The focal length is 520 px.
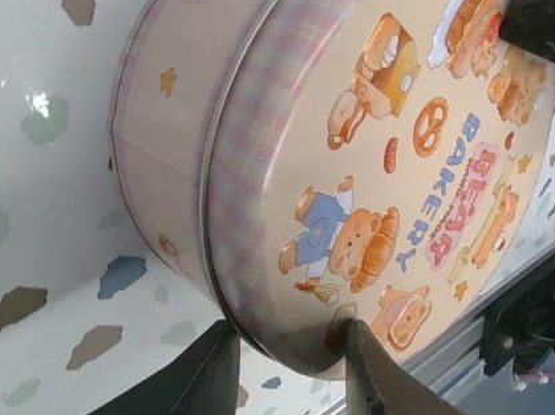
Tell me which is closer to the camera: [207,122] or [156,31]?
[207,122]

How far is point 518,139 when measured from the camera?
0.544 feet

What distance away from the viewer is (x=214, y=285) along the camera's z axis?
12.4cm

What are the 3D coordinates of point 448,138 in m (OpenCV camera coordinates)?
(0.047, -0.019, 0.141)

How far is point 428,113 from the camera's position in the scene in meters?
0.132

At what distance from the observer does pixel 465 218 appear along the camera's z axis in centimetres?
16.2

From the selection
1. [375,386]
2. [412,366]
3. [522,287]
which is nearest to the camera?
[375,386]

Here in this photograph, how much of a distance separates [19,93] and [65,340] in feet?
0.258

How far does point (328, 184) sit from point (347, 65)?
0.026 m

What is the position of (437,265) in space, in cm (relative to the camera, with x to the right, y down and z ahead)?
(5.1, 1.9, 16.1)

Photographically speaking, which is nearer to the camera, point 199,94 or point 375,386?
point 375,386

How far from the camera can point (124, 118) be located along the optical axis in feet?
0.467

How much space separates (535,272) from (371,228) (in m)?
0.310

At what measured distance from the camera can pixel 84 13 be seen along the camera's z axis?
5.62 inches

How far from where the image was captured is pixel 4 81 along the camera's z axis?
5.39 inches

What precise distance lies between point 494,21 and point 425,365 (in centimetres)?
25.4

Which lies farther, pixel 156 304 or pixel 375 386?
pixel 156 304

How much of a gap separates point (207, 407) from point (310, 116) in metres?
0.062

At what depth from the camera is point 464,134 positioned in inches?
5.72

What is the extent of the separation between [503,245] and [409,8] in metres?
0.107

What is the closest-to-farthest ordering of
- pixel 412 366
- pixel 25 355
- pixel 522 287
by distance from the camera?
pixel 25 355, pixel 412 366, pixel 522 287

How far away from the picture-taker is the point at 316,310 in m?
0.131

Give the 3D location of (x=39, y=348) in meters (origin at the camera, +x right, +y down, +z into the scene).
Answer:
(-0.075, 0.045, 0.166)
